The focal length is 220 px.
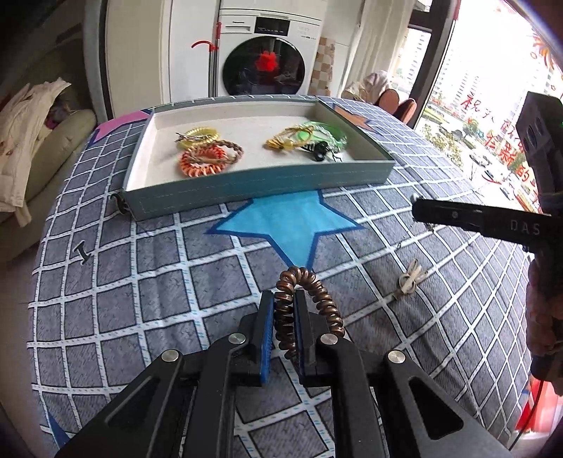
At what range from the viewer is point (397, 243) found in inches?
7.55

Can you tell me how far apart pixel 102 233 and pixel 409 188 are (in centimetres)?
36.8

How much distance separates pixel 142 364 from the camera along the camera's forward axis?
9.9 centimetres

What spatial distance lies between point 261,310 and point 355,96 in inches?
46.52

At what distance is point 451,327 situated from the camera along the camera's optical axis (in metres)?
0.142

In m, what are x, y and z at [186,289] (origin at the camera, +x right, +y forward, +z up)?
(-0.067, 0.137, -0.033)

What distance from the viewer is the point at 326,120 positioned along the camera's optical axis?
32.8cm

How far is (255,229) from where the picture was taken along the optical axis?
0.580 feet

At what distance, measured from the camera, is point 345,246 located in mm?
180

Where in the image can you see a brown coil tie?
[306, 303]

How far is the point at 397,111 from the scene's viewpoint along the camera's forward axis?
844mm

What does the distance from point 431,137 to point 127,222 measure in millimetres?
5265

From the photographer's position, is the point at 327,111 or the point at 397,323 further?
the point at 327,111

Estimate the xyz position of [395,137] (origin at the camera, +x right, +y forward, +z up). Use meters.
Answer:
(0.240, 0.386, 0.224)

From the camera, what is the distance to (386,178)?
24.7 centimetres

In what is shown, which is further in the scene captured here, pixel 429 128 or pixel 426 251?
pixel 429 128

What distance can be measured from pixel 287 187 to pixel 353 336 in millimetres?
142

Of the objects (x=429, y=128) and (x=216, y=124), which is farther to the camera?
(x=429, y=128)
